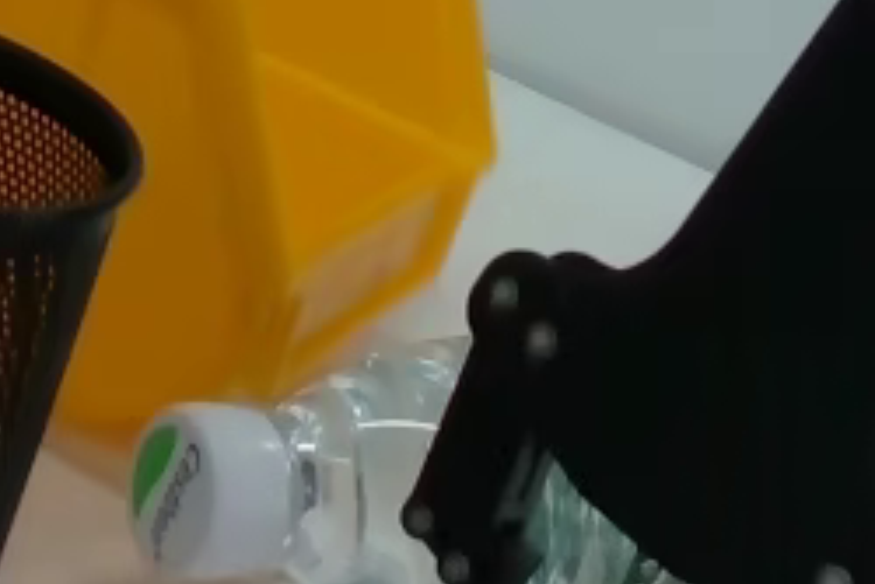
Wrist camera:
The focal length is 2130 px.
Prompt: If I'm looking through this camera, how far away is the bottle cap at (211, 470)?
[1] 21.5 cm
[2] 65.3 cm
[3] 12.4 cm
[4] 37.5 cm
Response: 4

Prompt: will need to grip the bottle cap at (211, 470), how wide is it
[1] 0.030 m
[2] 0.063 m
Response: 1

